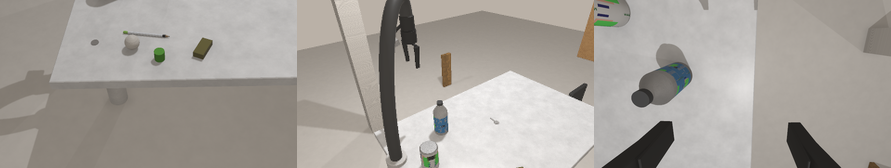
Please determine whether pixel (x=659, y=80) is closer to the camera than pixel (x=698, y=12). Answer yes or no.

Yes.

In this picture, how far from the camera is the can located at (x=610, y=13)?

34.5 cm.

How far from the camera would you say the bottle located at (x=662, y=85) is?

31.0 cm.

Work out how far pixel (x=846, y=92) is from the camera's viewpoint.

116.6 cm.

From the camera, how far is pixel (x=745, y=123)?

49.0 cm.

Could you estimate how far pixel (x=619, y=35) is from the camera?

41.9 cm.

Pixel (x=689, y=154): more than 27 cm from the lens or not? Answer yes or no.

Yes.

